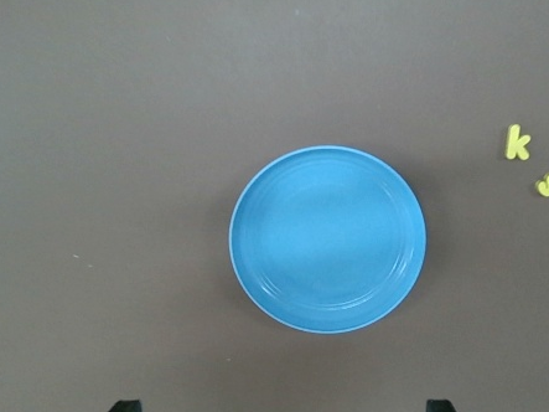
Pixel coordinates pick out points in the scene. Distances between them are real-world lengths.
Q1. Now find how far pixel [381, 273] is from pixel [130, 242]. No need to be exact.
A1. 268 mm.

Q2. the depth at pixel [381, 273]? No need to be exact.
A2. 496 mm.

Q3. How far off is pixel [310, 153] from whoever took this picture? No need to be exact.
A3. 466 mm.

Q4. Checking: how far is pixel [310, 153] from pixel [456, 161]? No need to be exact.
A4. 149 mm.

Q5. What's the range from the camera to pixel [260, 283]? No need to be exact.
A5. 504 mm.

